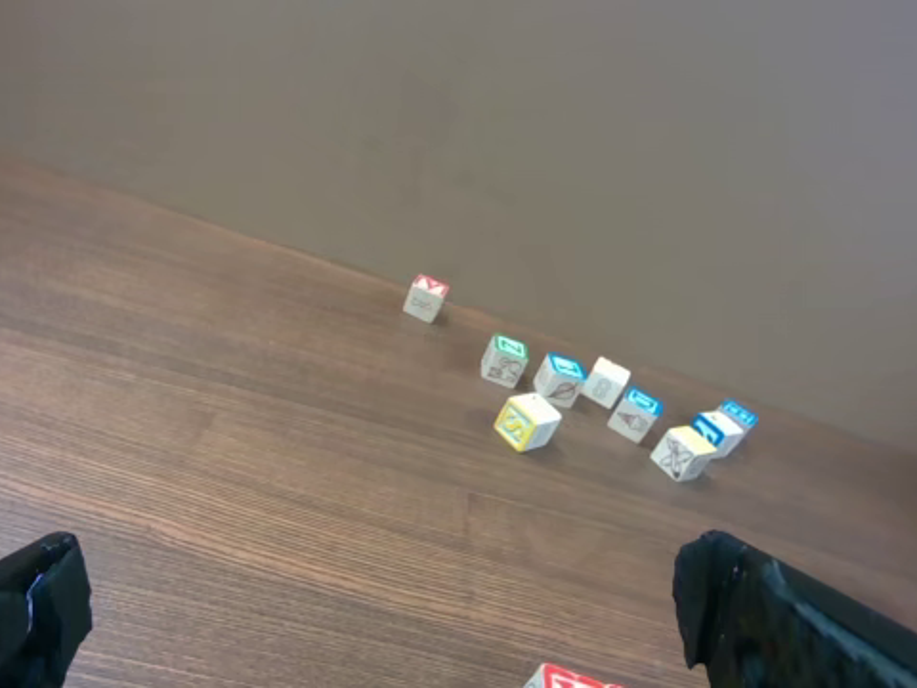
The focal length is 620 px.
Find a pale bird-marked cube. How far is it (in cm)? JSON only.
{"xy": [530, 419], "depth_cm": 43.4}
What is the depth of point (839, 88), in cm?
51.9
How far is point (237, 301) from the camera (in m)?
0.494
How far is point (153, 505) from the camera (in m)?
0.300
